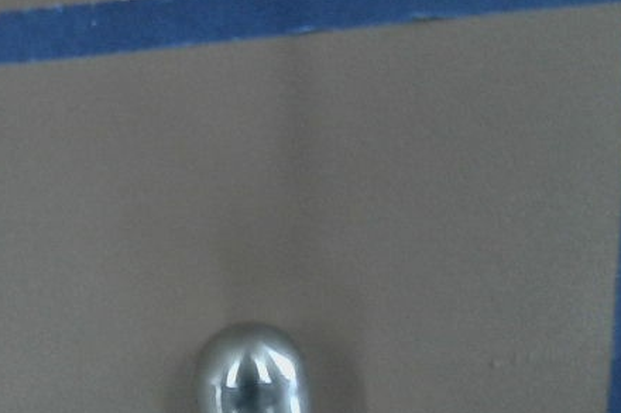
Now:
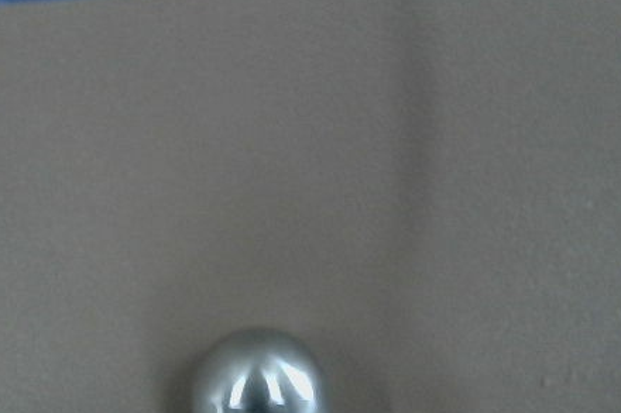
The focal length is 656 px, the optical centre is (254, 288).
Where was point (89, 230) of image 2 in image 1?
[105, 244]
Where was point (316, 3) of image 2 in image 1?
[289, 55]
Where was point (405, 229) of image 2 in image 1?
[370, 237]
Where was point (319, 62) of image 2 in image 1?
[293, 102]
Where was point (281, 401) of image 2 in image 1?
[268, 380]
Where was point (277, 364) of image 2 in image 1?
[265, 350]
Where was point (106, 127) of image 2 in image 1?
[119, 159]
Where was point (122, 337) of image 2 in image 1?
[134, 334]
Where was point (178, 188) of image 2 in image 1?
[179, 207]
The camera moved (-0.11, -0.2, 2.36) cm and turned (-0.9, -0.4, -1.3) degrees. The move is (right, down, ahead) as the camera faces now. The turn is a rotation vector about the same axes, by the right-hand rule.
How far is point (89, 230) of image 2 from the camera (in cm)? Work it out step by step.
Match in image 1: (105, 244)
Lens distortion: small
Corrected for the turn = (105, 244) rotated by (0.9, 0.4, 1.3) degrees = (111, 230)
Disparity in x = 111 - 89 = 22 px
Pixels from centre = 111 - 254 = -143 px
Depth = (focal length * move right - pixels from centre * move ahead) / disparity = (656 * (-0.11) - (-143) * 2.36) / 22 = (-72.16 - (-337.48)) / 22 = 265.32 / 22 = 12.1 cm
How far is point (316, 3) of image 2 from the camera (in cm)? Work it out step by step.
Match in image 1: (289, 55)
Lens distortion: small
Corrected for the turn = (289, 55) rotated by (0.9, 0.4, 1.3) degrees = (299, 44)
Disparity in y = 44 - 3 = 41 px
Pixels from centre = 44 - 288 = -244 px
Depth = (focal length * move down - pixels from centre * move ahead) / disparity = (656 * (-0.2) - (-244) * 2.36) / 41 = (-131.2 - (-575.84)) / 41 = 444.64 / 41 = 10.8 cm
